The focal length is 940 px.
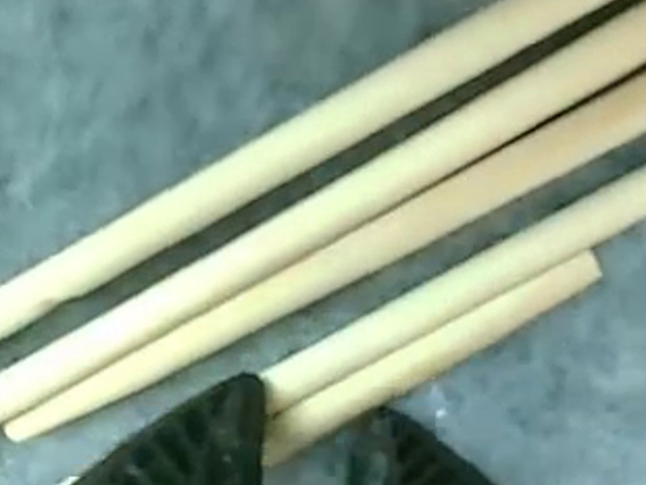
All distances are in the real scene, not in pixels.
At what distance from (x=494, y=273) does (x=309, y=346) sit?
2.3cm

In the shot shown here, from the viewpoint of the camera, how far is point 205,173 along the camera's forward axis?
100 mm

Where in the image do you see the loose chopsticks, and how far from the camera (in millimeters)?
(432, 198), 99 millimeters

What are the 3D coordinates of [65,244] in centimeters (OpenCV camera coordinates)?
(-2.9, 0.0, 10.4)

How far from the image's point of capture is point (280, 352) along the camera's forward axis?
111 mm

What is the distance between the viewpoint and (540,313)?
0.352ft

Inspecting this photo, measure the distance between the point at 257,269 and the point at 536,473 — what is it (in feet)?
0.146

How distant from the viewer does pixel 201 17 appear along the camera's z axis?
0.307ft

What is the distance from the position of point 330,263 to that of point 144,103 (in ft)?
0.086

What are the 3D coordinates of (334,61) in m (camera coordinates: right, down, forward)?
(0.001, -0.018, 0.095)

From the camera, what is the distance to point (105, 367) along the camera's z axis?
11.0cm

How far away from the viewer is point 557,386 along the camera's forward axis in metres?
0.111

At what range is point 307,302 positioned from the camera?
0.105 metres

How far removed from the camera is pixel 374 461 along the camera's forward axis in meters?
0.111
